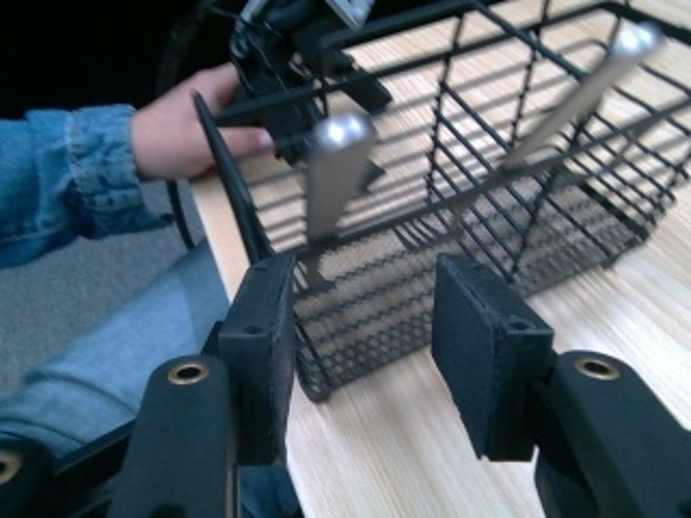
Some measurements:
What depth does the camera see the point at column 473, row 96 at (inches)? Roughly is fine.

About 16 in

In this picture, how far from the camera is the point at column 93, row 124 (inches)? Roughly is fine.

About 13 in

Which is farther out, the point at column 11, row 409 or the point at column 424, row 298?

The point at column 11, row 409

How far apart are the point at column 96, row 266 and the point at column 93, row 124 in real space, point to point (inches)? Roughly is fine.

About 38 in

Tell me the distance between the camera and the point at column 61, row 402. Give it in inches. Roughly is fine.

About 13 in

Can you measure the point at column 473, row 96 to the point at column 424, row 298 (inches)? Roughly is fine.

About 9 in

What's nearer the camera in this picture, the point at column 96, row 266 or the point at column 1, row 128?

The point at column 1, row 128

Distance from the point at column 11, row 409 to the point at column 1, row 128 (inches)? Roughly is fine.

About 8 in

